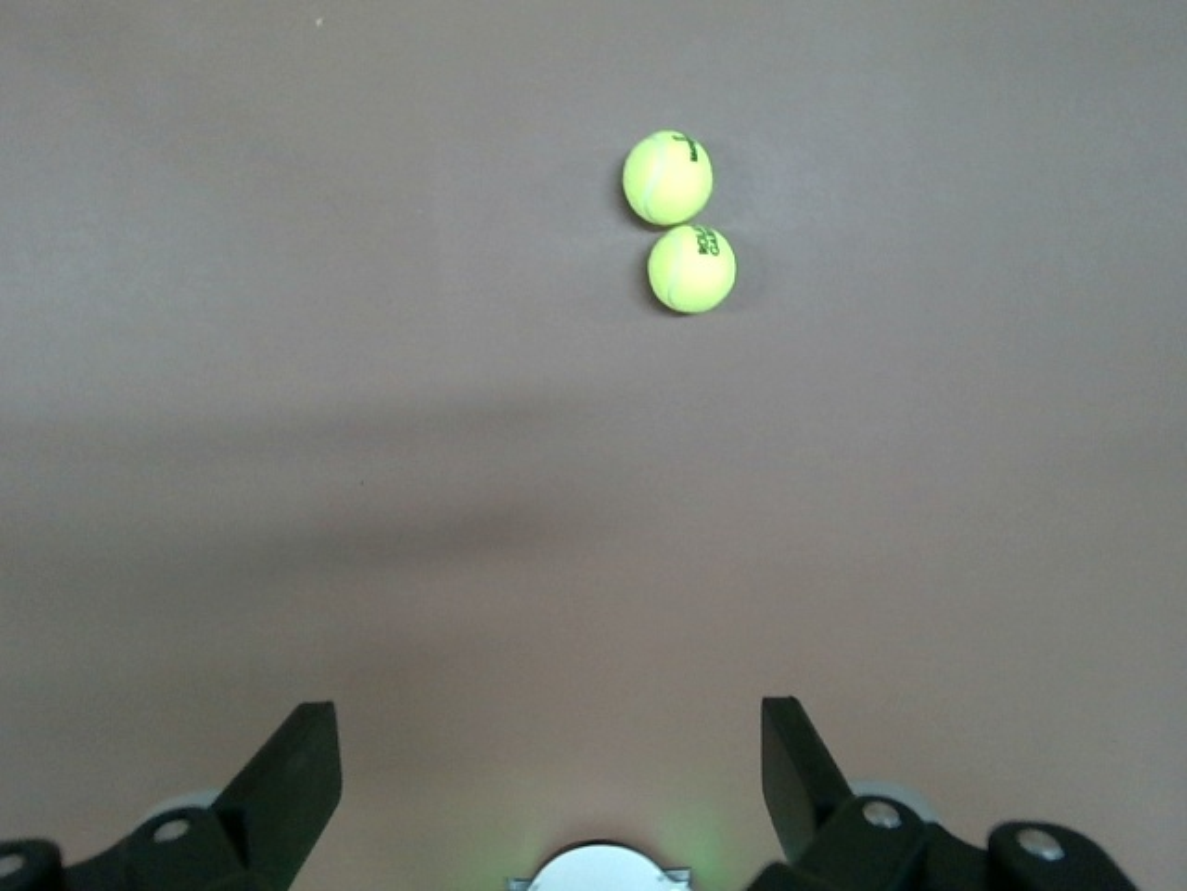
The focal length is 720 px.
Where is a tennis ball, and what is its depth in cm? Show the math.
Position in the image: (664, 171)
Endpoints: (667, 130), (667, 223)
Span in pixels = 223 − 130 = 93 px
True span ≈ 6.6 cm
Distance from the camera = focal length × true span ÷ span in pixels = 720 × 6.6 ÷ 93 = 51.1 cm
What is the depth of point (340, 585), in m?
0.650
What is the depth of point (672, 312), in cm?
60.5
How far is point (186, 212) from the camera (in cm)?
57.8
